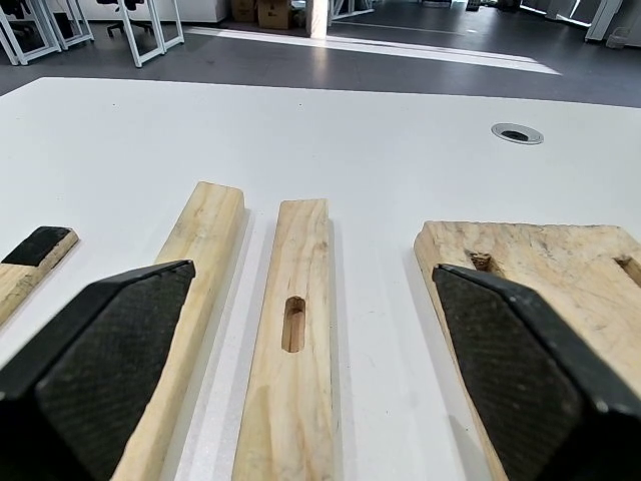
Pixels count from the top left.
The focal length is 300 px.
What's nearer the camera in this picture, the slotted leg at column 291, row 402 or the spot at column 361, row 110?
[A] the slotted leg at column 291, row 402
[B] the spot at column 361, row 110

A

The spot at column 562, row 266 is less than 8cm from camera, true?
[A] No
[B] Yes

A

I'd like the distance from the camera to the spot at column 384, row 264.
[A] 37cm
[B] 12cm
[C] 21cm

C

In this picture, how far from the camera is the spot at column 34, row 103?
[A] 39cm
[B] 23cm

A

